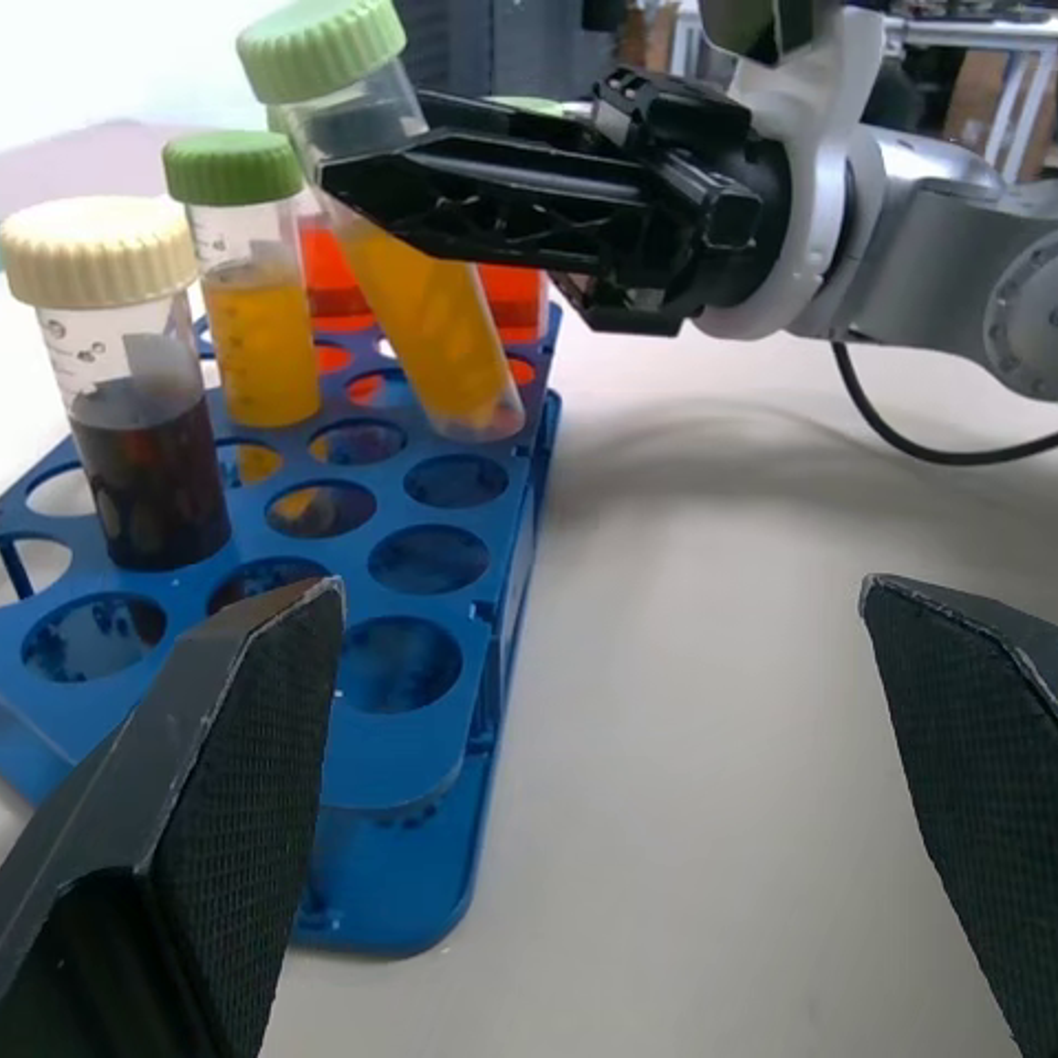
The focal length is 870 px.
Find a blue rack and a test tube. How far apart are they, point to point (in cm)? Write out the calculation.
Blue rack: at (422, 519), depth ≈ 22.6 cm
Test tube: at (102, 265), depth ≈ 16.8 cm
Gap across the image ≈ 7.4 cm
Depth gap = 22.6 - 16.8 = 5.8 cm
Straight-line distance = sqrt(gap across the image^2 + depth gap^2) = sqrt(7.4^2 + 5.8^2) = 9.4 cm
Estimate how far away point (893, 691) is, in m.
0.097
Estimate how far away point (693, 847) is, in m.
0.201
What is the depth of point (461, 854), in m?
0.191
